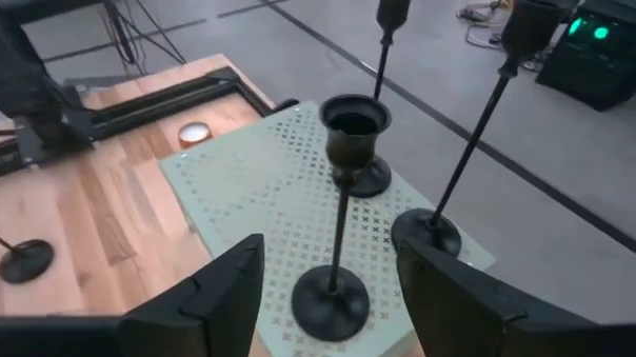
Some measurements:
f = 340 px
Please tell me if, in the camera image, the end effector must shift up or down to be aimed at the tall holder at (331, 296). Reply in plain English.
Go down to aim at the tall holder at (331, 296).
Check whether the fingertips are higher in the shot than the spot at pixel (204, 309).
Yes.
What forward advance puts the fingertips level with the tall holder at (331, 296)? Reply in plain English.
141 mm along the approach axis.
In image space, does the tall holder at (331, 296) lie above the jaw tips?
No.
